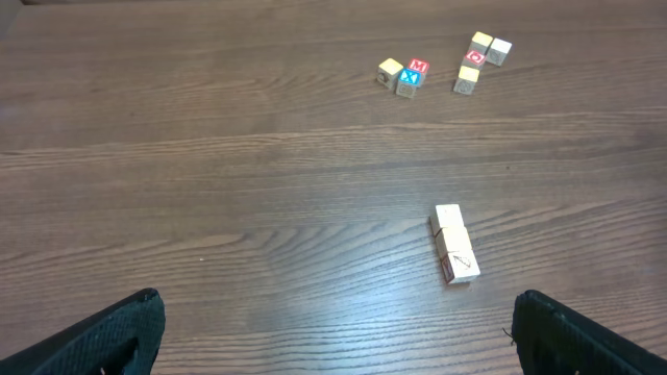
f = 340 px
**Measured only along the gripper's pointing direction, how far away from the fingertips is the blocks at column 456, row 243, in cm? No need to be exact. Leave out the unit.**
26

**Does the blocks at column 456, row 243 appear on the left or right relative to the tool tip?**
right

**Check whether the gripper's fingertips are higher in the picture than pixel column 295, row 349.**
yes

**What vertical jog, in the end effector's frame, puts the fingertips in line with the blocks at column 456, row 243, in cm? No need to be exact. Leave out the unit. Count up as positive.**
-16

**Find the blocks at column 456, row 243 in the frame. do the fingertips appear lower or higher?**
lower

